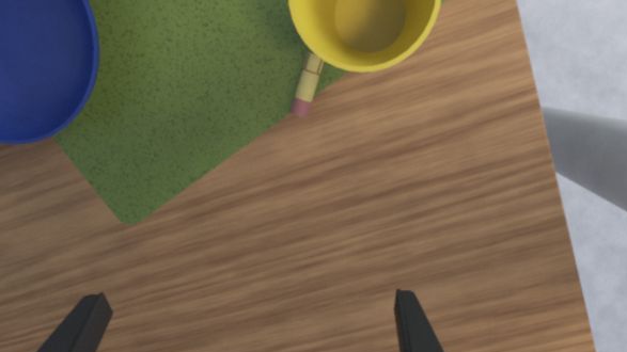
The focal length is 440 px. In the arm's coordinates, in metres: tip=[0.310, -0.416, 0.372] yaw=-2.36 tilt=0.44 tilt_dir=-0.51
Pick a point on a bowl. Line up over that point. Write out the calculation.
Bowl: pixel (45, 66)
Going straight down, the gripper lands at: (348, 142)
Offset right in the image ~ -0.261 m
Offset up in the image ~ 0.063 m
Image right, in the arm's axes = (cos(yaw), sin(yaw)) = (cos(-2.36), sin(-2.36)) = (-0.710, -0.704)
Image up, in the arm's axes = (-sin(yaw), cos(yaw)) = (0.704, -0.710)
Move = offset right * image right + offset up * image up = -0.261 * (-0.710, -0.704) + 0.063 * (0.704, -0.710) = (0.230, 0.139) m
Goal = tip + move = (0.310, -0.416) + (0.230, 0.139) = (0.540, -0.277) m
Length of the move = sqrt(0.230**2 + 0.139**2) = 0.269 m
Already lined up (within 0.02 m)? 0.269 >= 0.02, so no
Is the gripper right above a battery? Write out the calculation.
Battery: pixel (307, 84)
Going straight down, the gripper lands at: (348, 142)
Offset right in the image ~ -0.033 m
Offset up in the image ~ 0.048 m
Image right, in the arm's axes = (cos(yaw), sin(yaw)) = (cos(-2.36), sin(-2.36)) = (-0.710, -0.704)
Image up, in the arm's axes = (-sin(yaw), cos(yaw)) = (0.704, -0.710)
Move = offset right * image right + offset up * image up = -0.033 * (-0.710, -0.704) + 0.048 * (0.704, -0.710) = (0.057, -0.011) m
Goal = tip + move = (0.310, -0.416) + (0.057, -0.011) = (0.367, -0.427) m
Length of the move = sqrt(0.057**2 + (-0.011)**2) = 0.058 m
Lined up (within 0.02 m)? 0.058 >= 0.02, so no
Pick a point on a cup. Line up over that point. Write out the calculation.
Cup: pixel (363, 30)
Going straight down, the gripper lands at: (348, 142)
Offset right in the image ~ 0.012 m
Offset up in the image ~ 0.088 m
Image right, in the arm's axes = (cos(yaw), sin(yaw)) = (cos(-2.36), sin(-2.36)) = (-0.710, -0.704)
Image up, in the arm's axes = (-sin(yaw), cos(yaw)) = (0.704, -0.710)
Move = offset right * image right + offset up * image up = 0.012 * (-0.710, -0.704) + 0.088 * (0.704, -0.710) = (0.053, -0.071) m
Goal = tip + move = (0.310, -0.416) + (0.053, -0.071) = (0.363, -0.487) m
Length of the move = sqrt(0.053**2 + (-0.071)**2) = 0.089 m
Already lined up (within 0.02 m)? 0.089 >= 0.02, so no
